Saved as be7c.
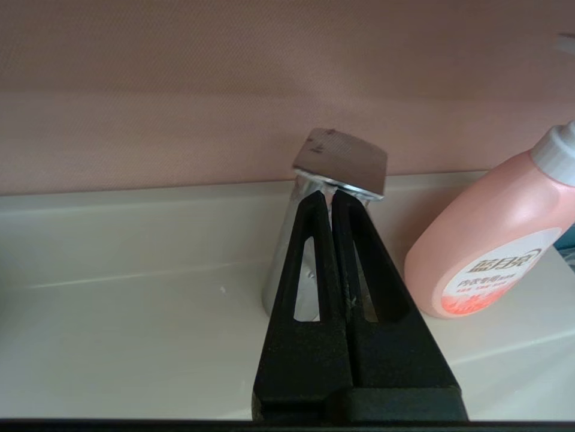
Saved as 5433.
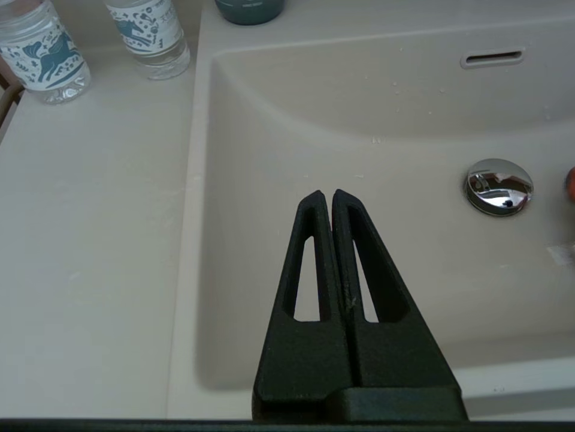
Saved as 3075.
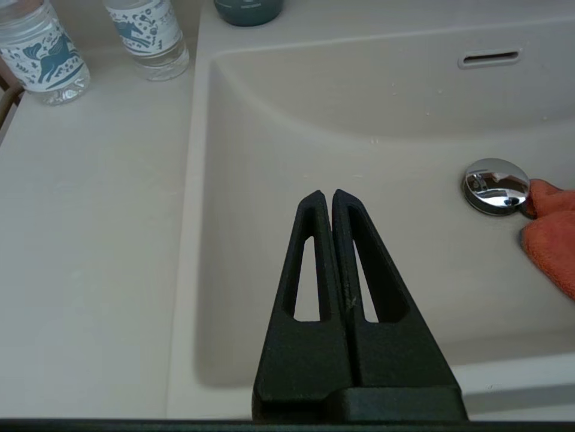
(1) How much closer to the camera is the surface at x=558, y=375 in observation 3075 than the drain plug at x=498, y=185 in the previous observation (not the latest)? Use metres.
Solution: 0.209 meters
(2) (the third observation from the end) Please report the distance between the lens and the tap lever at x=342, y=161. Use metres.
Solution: about 0.182 meters
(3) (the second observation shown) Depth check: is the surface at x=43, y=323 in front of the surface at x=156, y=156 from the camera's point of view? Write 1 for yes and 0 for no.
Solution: 1
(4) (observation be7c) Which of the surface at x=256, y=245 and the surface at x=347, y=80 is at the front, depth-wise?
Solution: the surface at x=347, y=80
